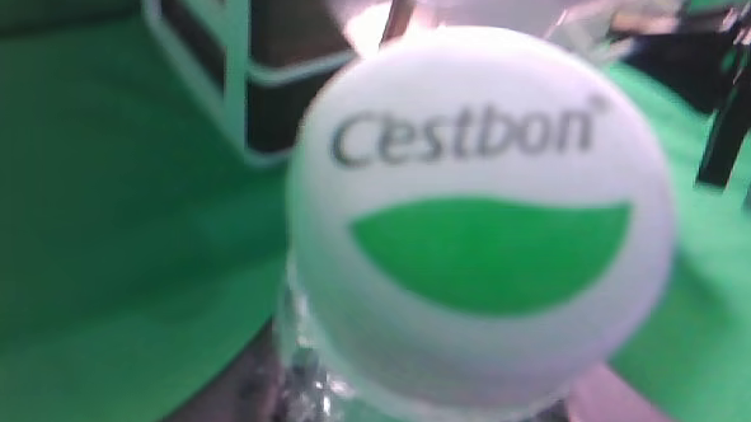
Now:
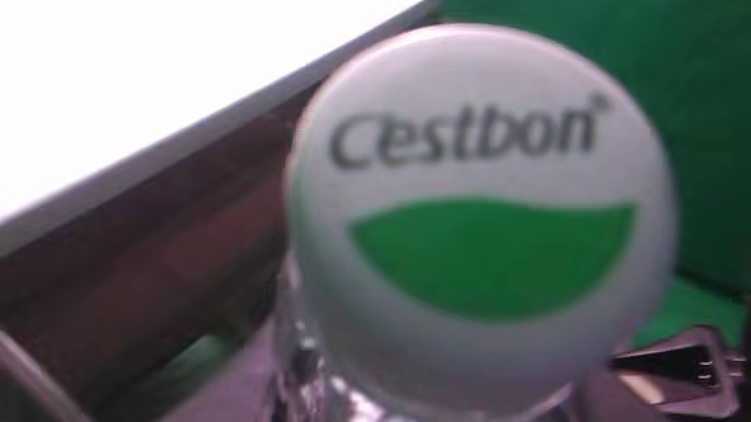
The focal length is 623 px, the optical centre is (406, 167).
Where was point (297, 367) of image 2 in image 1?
on the gripper
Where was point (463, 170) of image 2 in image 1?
moved
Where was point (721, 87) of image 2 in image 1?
out of view
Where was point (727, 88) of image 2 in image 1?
out of view
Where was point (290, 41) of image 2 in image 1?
out of view
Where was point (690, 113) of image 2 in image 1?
out of view
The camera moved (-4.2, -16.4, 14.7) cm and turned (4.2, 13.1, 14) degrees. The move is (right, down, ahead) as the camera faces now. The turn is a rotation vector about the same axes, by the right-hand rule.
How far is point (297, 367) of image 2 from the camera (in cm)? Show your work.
Same point in image 1: it moves with the camera, so can't triangulate
Estimated depth ≈ 8.6 cm
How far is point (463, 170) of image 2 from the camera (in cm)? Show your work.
Same point in image 1: it moved, so can't triangulate
Estimated depth ≈ 5.9 cm
